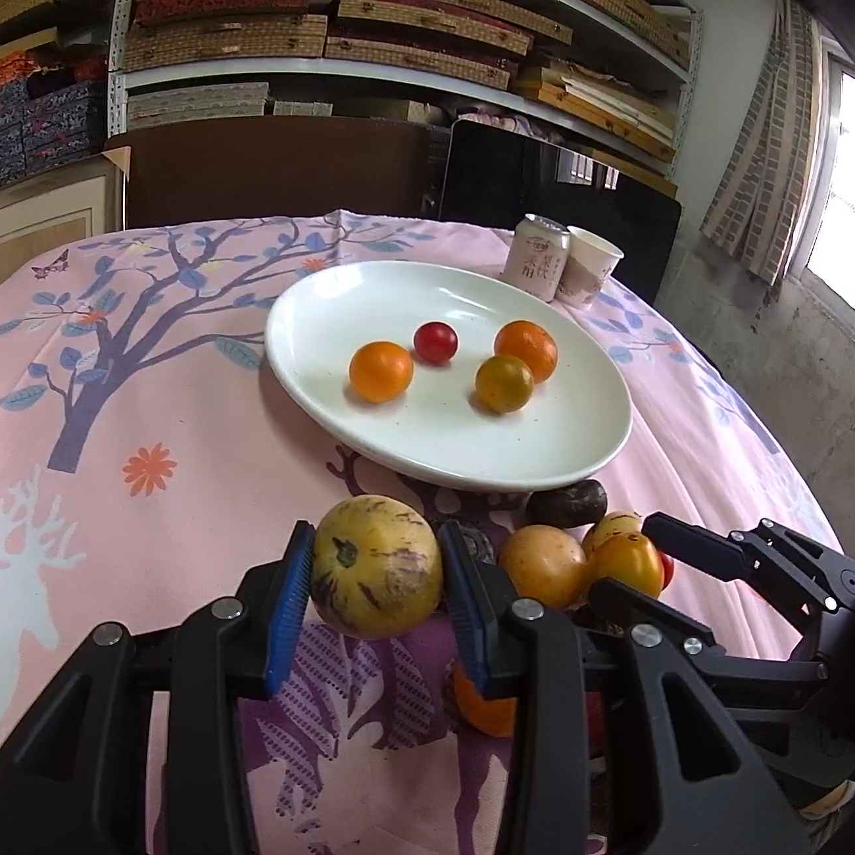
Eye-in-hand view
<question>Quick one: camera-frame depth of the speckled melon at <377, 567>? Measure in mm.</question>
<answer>97 mm</answer>
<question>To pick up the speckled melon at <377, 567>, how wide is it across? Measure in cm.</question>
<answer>3.5 cm</answer>
